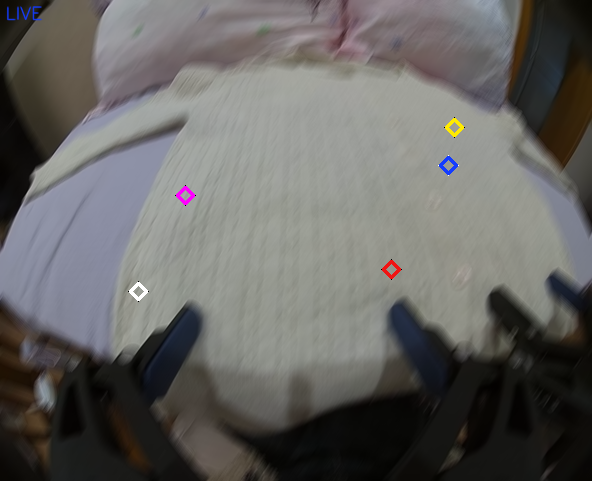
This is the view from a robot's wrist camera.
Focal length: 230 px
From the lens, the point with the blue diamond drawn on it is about 0.16 meters away.
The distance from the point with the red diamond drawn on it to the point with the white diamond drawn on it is 0.14 meters.
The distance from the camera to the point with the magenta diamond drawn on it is 0.14 meters.
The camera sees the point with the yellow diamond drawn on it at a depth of 0.20 meters.
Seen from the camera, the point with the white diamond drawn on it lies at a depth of 0.11 meters.
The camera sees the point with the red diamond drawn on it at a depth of 0.11 meters.
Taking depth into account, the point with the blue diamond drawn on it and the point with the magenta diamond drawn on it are 0.21 meters apart.
